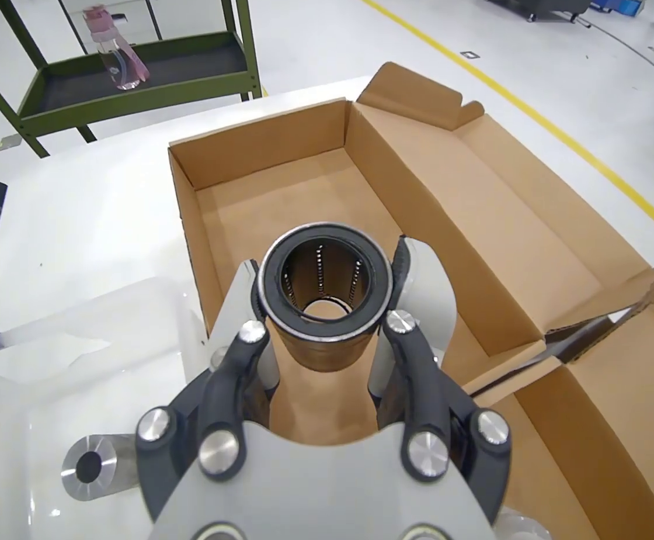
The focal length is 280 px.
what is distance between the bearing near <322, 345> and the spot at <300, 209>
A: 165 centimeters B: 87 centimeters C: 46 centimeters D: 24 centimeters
D
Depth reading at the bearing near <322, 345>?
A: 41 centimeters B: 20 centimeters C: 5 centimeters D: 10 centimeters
D
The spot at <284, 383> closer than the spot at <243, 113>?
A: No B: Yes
B
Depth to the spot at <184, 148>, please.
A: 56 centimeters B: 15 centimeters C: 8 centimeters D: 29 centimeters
D
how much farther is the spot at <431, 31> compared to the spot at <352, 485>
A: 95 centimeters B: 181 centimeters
B
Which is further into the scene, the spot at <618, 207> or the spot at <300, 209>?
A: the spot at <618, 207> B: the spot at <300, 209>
A
